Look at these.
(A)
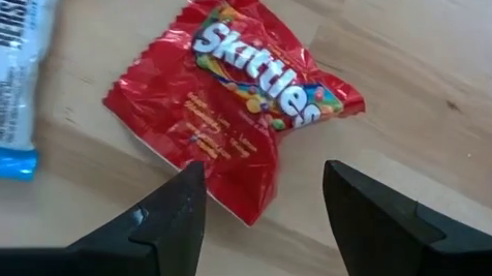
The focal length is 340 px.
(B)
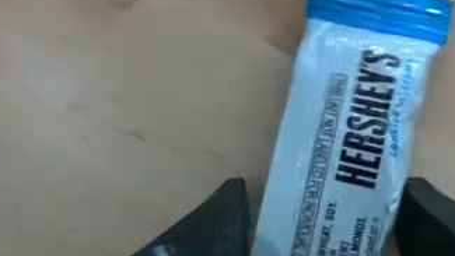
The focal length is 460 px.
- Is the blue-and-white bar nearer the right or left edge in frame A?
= left
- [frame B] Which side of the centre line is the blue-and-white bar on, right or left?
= right
